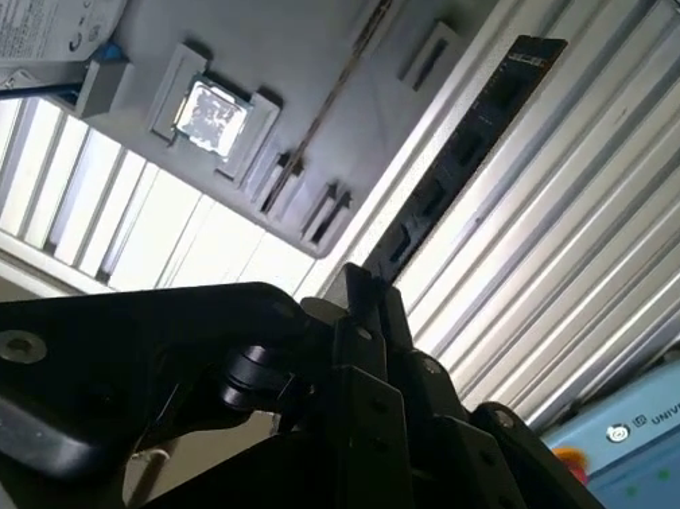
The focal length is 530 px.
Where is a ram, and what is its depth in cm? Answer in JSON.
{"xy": [470, 144], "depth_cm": 13.8}
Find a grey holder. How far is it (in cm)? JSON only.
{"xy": [306, 90], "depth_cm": 30.9}
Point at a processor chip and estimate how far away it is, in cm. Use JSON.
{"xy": [210, 116], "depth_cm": 30.7}
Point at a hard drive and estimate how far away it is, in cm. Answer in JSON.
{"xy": [24, 31], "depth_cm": 22.0}
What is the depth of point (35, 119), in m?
0.329
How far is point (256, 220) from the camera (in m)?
0.348
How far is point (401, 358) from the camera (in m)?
0.123
